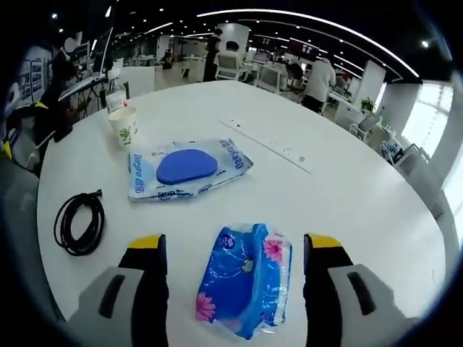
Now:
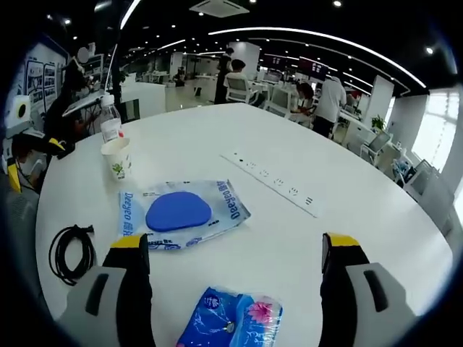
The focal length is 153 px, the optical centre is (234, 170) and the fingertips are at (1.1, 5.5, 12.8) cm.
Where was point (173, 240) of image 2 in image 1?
[185, 189]
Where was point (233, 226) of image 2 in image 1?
[238, 175]
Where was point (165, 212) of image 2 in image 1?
[174, 167]
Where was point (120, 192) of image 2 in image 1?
[129, 154]
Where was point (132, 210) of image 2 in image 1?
[142, 168]
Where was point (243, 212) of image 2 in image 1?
[246, 162]
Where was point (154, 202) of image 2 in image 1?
[163, 159]
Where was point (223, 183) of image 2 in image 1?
[225, 141]
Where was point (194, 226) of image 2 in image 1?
[203, 177]
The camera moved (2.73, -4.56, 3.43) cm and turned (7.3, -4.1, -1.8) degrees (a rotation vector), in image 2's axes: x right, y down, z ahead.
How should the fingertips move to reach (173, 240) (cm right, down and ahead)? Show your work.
Match in image 1: (185, 189)
Lens distortion: too large to triangulate
Depth by eye ~ 19.3 cm
Right of the camera ~ -8.7 cm
Down from the camera ~ 10.2 cm
Offset = (right, down, depth) - fingertips = (-8.7, 10.2, 19.3) - (1.1, 5.5, 12.8) = (-9.8, 4.7, 6.5) cm
Between the fingers? no
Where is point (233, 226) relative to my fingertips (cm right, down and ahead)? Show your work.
Match in image 1: (238, 175)
Lens distortion: too large to triangulate
Depth by eye ~ 23.2 cm
Right of the camera ~ -0.2 cm
Down from the camera ~ 9.0 cm
Offset = (right, down, depth) - fingertips = (-0.2, 9.0, 23.2) - (1.1, 5.5, 12.8) = (-1.3, 3.5, 10.4) cm
Between the fingers? no
